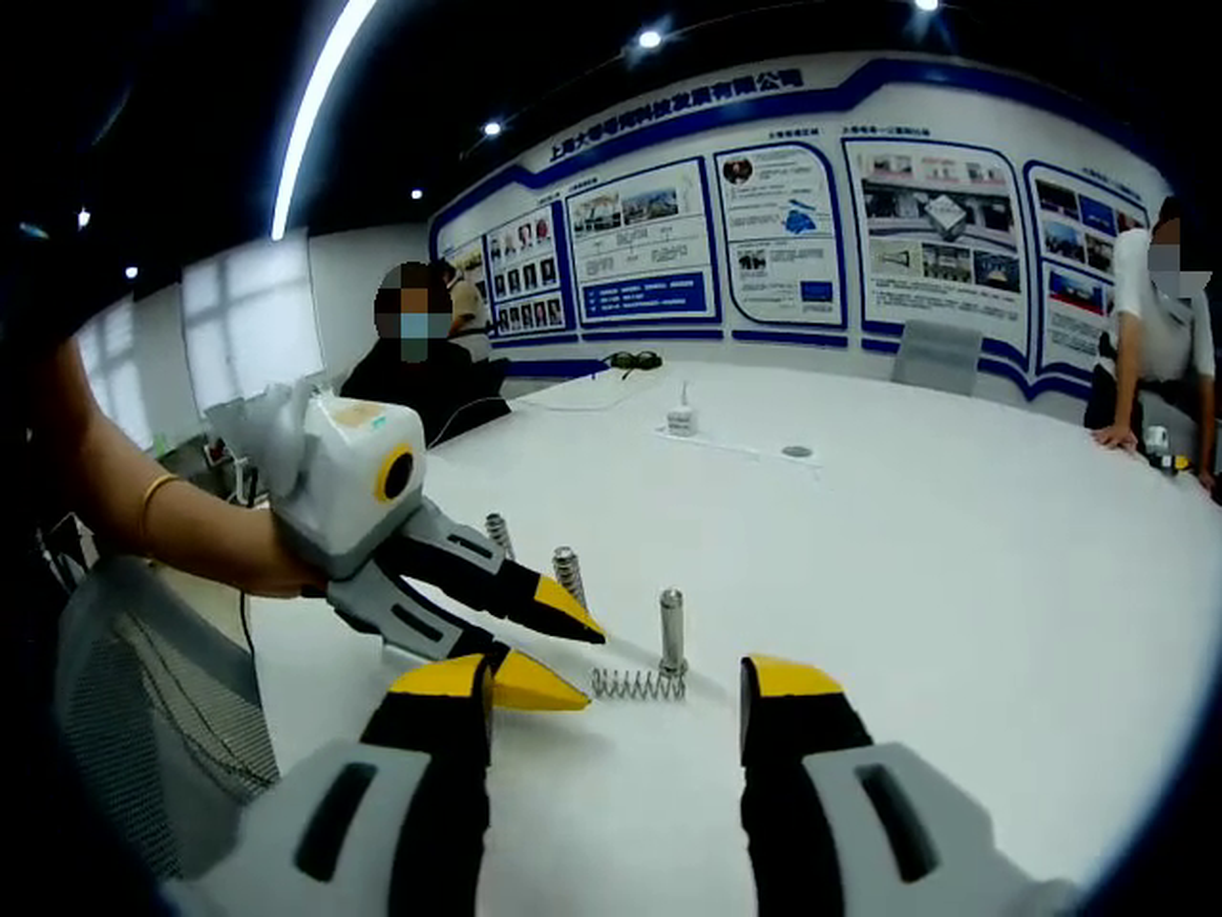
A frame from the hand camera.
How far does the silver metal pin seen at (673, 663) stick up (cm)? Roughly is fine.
6
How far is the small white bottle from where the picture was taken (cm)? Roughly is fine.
56
